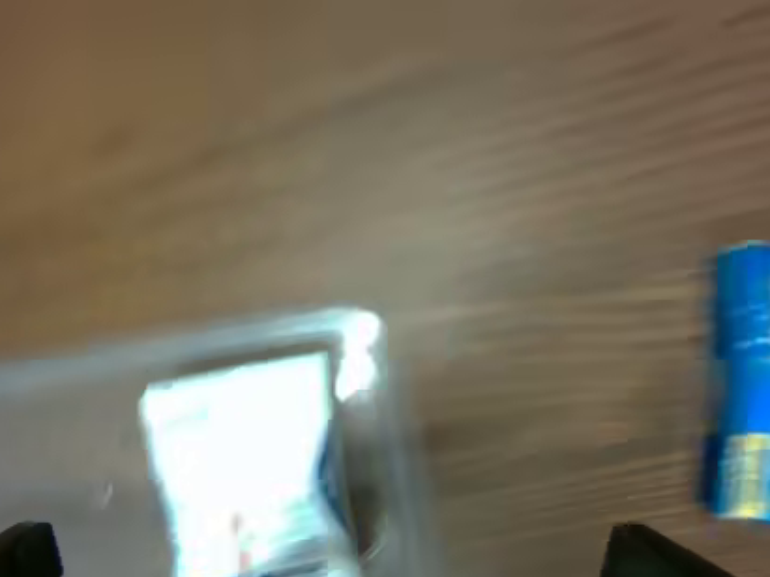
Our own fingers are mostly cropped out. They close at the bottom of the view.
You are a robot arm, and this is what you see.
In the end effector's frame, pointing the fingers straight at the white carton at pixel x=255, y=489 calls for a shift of 1.1 inches to the left and 3.6 inches down.
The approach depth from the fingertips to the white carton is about 5.1 inches.
